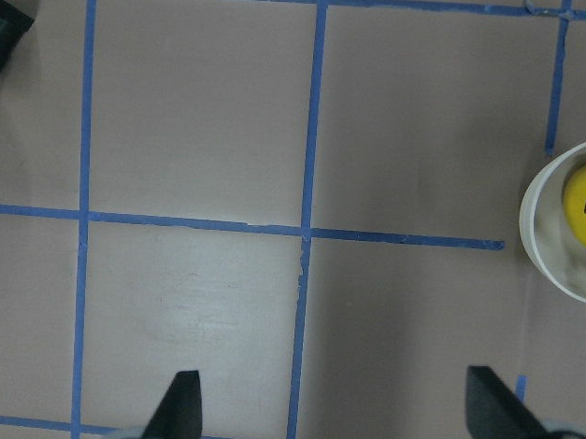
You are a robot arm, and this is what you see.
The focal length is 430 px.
the point at (580, 363) depth (from camera) = 45 cm
real distance the point at (239, 172) to the point at (146, 43) = 17 cm
the point at (333, 406) observed depth = 47 cm
the point at (386, 52) depth estimate = 44 cm
lens-to-point at (239, 172) distance = 46 cm
range to the point at (221, 40) = 45 cm
the point at (146, 43) camera depth = 45 cm
